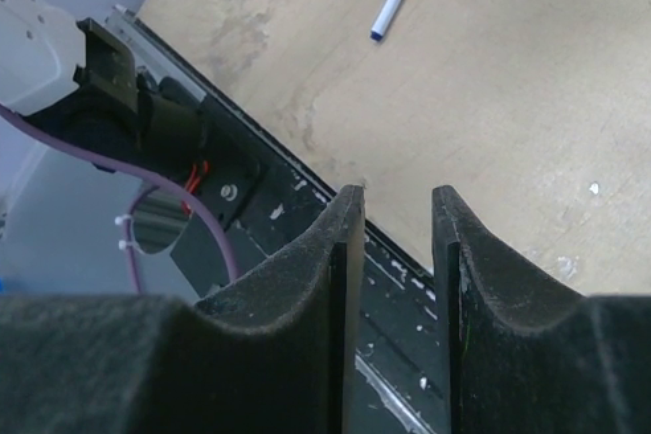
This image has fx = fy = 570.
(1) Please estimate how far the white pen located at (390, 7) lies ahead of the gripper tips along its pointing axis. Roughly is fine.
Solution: 270 millimetres
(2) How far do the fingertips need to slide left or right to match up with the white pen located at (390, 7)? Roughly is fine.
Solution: left by 8 millimetres
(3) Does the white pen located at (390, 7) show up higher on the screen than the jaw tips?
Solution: yes
